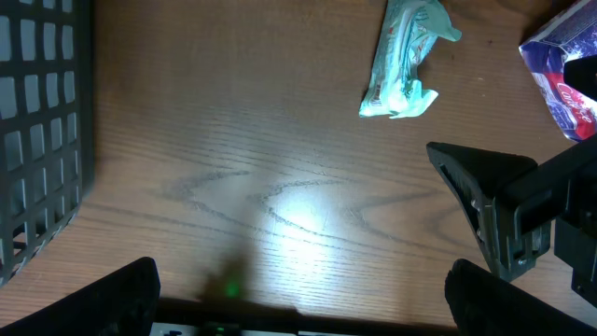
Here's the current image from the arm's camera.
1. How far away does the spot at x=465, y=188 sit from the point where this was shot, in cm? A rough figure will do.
About 15 cm.
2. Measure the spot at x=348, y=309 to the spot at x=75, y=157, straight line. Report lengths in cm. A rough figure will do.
About 36 cm.
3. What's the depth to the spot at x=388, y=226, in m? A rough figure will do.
About 0.36 m.
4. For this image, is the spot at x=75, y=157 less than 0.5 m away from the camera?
Yes.
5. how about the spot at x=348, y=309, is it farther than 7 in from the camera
Yes.
